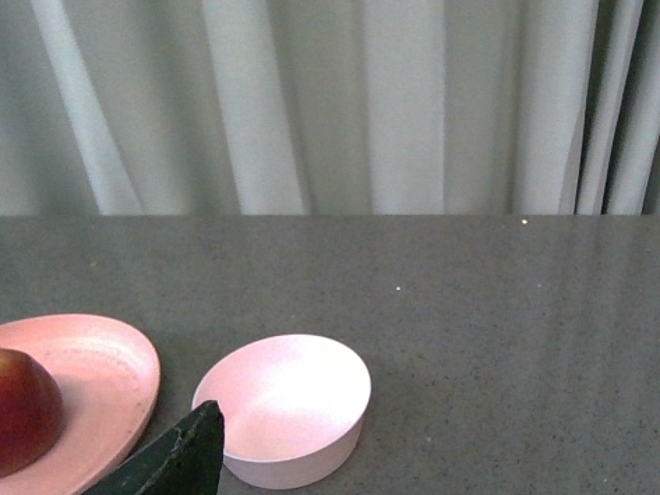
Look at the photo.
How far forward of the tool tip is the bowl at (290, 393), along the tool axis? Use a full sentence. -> The gripper's remaining advance to be level with the bowl at (290, 393) is 25.9 cm.
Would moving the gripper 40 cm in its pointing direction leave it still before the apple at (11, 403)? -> No
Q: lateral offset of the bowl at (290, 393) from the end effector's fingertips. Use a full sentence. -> The lateral move that lines the hand up with the bowl at (290, 393) is 10.0 cm to the left.
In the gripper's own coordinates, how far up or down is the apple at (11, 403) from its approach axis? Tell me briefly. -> It's 17.1 cm down in the gripper's frame.
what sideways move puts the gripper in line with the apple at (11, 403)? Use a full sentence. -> For the fingers to line up with the apple at (11, 403), the hand should shift 26.5 cm to the left.
